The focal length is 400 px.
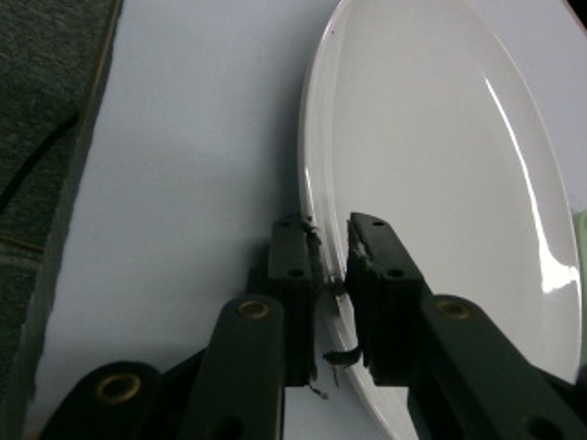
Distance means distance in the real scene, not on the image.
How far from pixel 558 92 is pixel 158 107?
0.36 metres

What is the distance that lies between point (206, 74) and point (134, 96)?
0.081 ft

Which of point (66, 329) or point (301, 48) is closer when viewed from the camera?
point (66, 329)

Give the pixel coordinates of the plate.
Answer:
(446, 173)

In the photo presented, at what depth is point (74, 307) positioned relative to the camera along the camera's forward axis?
0.09 m

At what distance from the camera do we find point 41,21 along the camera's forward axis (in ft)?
2.31

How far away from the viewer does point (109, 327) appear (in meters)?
0.09

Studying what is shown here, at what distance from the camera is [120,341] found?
0.10 meters

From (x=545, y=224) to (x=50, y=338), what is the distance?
25.4 cm

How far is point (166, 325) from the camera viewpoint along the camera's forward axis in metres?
0.10

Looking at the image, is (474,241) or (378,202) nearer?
(378,202)

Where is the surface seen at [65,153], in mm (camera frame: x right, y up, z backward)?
(-397, 116, -691)

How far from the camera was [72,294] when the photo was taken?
90 millimetres

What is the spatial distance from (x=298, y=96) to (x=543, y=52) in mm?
303

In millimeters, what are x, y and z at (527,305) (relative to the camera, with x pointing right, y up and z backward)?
(128, -47, -215)

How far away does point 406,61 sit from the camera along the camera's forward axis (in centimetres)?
18.5

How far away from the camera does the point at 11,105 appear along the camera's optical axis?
652mm
